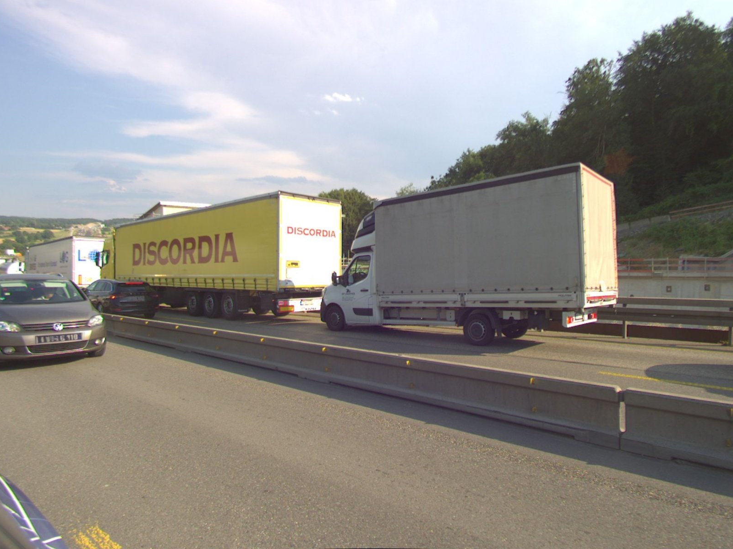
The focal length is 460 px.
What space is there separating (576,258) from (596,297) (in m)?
1.04

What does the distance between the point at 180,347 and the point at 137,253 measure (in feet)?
44.6

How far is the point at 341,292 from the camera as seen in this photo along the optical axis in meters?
12.2

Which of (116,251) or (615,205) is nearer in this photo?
(615,205)

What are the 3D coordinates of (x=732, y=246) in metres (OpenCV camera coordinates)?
(33.01, -2.46, 40.44)

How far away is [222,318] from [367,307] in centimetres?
670

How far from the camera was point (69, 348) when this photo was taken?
8.49m

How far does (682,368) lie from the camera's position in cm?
730

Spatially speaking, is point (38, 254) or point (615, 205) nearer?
point (615, 205)

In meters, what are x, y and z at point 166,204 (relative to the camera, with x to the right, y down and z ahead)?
(-20.06, -6.83, 46.24)

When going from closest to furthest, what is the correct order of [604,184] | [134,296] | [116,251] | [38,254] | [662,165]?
[604,184] < [134,296] < [116,251] < [38,254] < [662,165]

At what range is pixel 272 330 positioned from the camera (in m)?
13.5

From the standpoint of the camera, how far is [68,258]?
93.4 feet

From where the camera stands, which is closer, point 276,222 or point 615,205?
point 615,205

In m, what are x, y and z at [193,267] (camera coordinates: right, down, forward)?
(-6.46, -0.26, 17.19)

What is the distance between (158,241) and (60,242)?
12.4 m

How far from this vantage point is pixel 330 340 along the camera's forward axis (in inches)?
430

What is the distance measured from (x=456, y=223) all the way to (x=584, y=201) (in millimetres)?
2552

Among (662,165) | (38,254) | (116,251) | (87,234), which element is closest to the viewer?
(116,251)

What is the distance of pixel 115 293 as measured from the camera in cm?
1535

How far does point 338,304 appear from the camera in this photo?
40.1ft

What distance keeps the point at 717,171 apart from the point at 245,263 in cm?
7297

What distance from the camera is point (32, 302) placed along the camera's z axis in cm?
876
